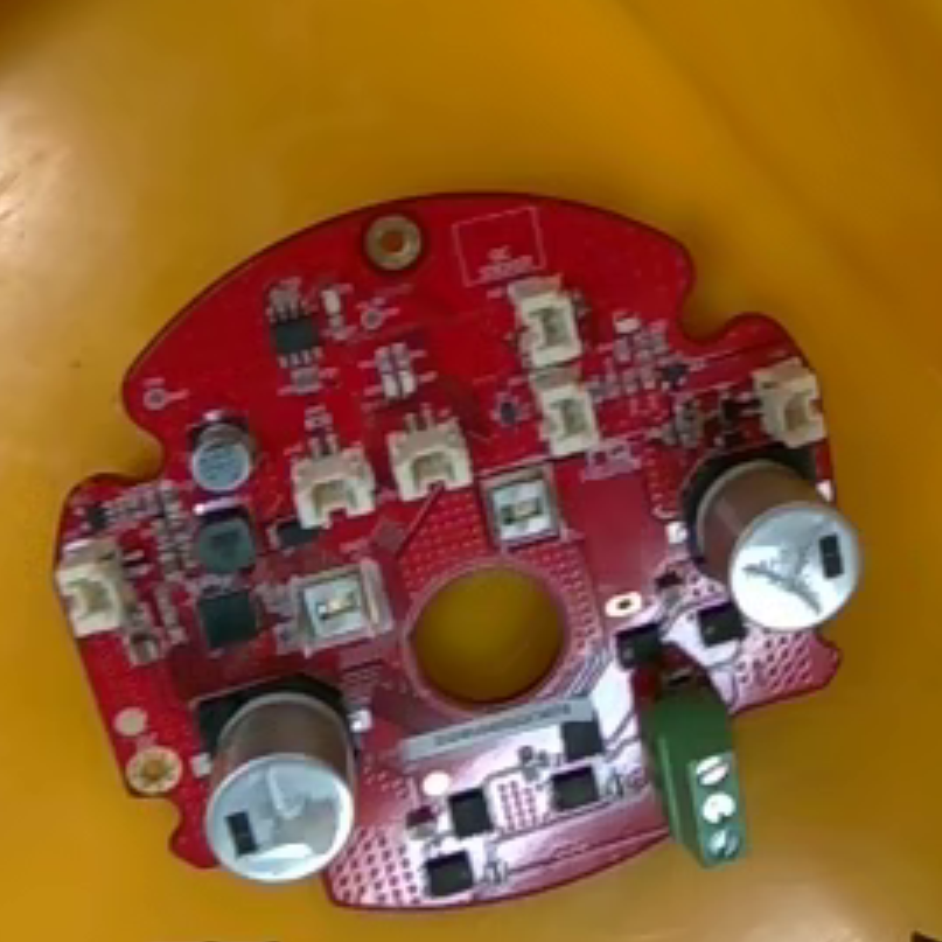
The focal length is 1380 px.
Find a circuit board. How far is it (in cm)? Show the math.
Position in the image: (323, 442)
Edges: (57, 559), (694, 546)
Span in the image = √((694 − 57)² + (559 − 546)²) = 637 px
Actual span ≈ 7.3 cm
Depth = focal length × actual span ÷ span in the image = 1380 × 7.3 ÷ 637 = 15.8 cm
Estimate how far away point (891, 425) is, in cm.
18.2
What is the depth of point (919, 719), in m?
0.186
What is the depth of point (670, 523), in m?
0.167
